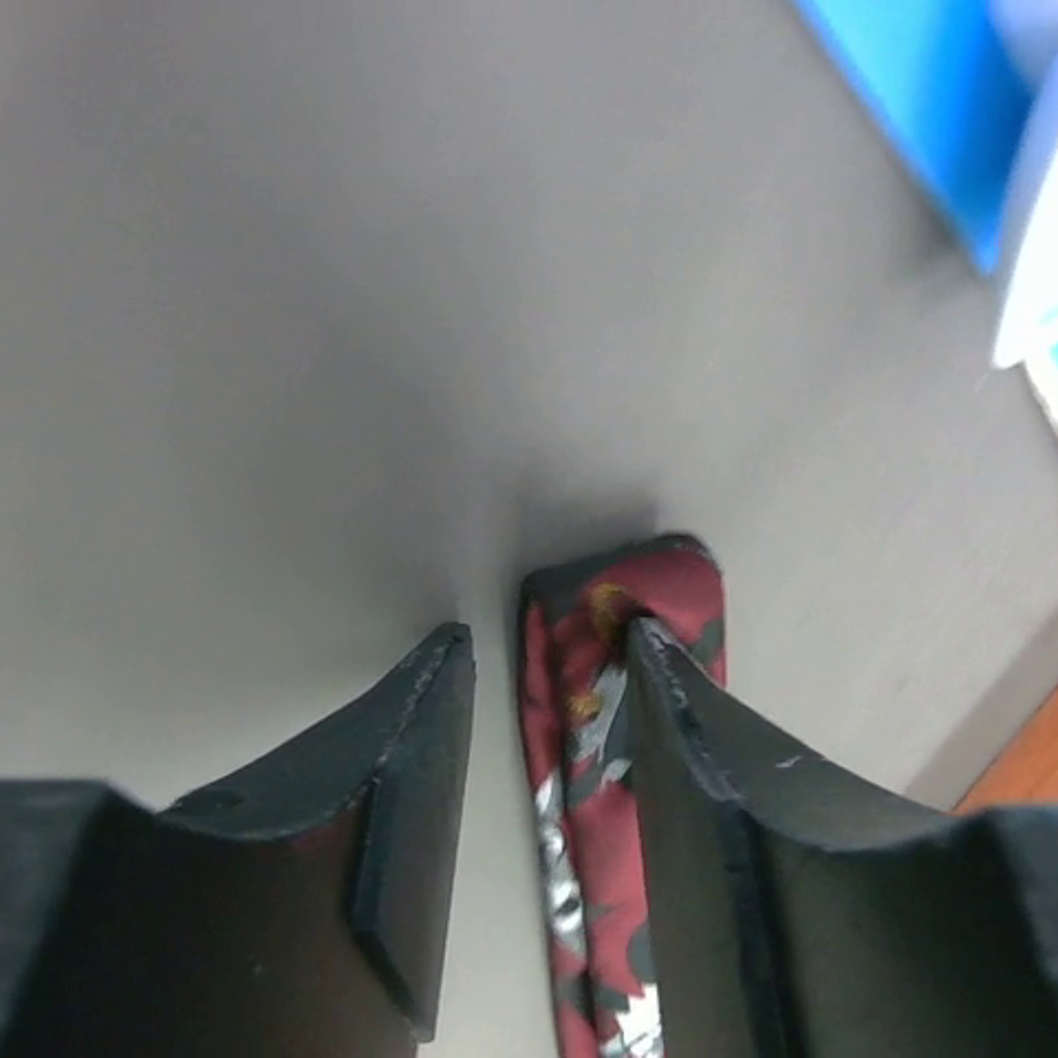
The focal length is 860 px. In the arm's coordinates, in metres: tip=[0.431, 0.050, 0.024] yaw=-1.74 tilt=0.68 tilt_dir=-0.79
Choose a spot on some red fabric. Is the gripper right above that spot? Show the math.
Red fabric: at (583, 605)
Where the gripper would land: (543, 641)
Gap right in the picture ≈ 0.007 m
Gap up in the picture ≈ 0.006 m
Picture right, in the arm's axes = (cos(yaw), sin(yaw)) = (cos(-1.74), sin(-1.74)) = (-0.168, -0.986)
Picture up, in the arm's axes = (-sin(yaw), cos(yaw)) = (0.986, -0.168)
Move = gap right × picture right + gap up × picture up = 0.007 × (-0.168, -0.986) + 0.006 × (0.986, -0.168) = (0.005, -0.008) m
Target = tip + move = (0.431, 0.050) + (0.005, -0.008) = (0.436, 0.042) m
Distance to move = √(0.005² + (-0.008)²) = 0.009 m
Lined up (within 0.02 m)? 0.009 < 0.02, so yes
